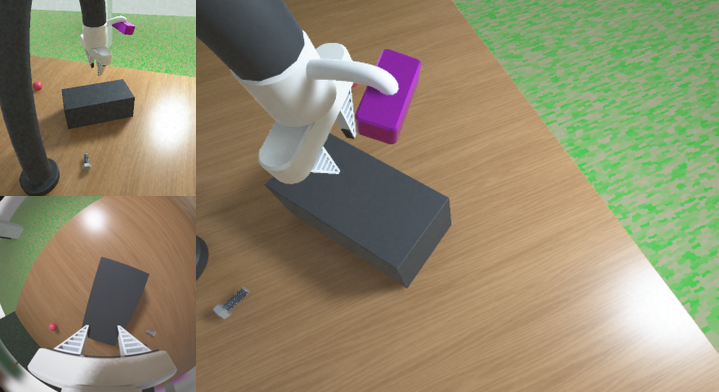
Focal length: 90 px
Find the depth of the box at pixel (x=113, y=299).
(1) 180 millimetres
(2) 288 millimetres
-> 1
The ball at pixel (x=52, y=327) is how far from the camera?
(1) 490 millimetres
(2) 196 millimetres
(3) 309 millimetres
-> 3
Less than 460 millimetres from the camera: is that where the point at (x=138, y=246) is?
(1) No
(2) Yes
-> 2
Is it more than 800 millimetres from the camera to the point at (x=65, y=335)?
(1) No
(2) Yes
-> 1
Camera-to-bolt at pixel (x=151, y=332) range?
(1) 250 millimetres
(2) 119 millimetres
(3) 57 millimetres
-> 1
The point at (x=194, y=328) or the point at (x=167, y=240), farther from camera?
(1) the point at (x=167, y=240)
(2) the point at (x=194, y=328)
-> 2
